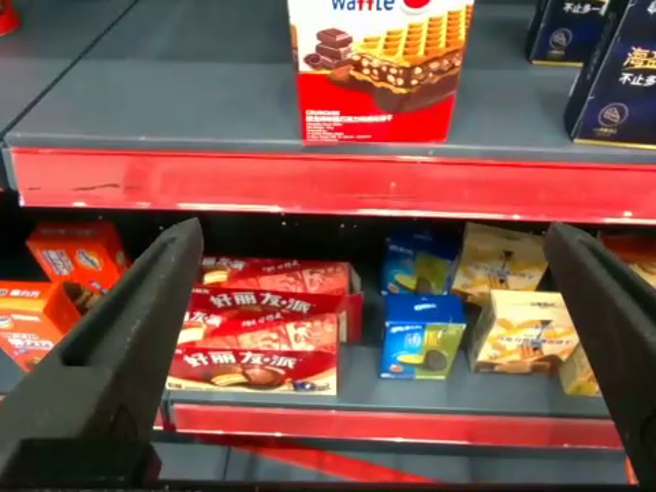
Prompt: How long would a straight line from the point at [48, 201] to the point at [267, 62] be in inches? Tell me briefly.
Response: About 7.0 inches.

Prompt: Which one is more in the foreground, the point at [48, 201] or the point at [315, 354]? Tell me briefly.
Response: The point at [48, 201] is in front.

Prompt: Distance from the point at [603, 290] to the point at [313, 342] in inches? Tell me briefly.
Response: approx 16.1 inches

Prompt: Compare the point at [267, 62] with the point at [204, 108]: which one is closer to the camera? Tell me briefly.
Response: Pretty sure it's the point at [204, 108].

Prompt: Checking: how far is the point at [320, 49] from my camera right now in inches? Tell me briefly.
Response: 8.7 inches.

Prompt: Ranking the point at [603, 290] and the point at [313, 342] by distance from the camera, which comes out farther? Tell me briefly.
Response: The point at [313, 342], it's more distant.

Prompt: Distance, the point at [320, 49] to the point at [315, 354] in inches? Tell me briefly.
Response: Straight line: 13.3 inches.

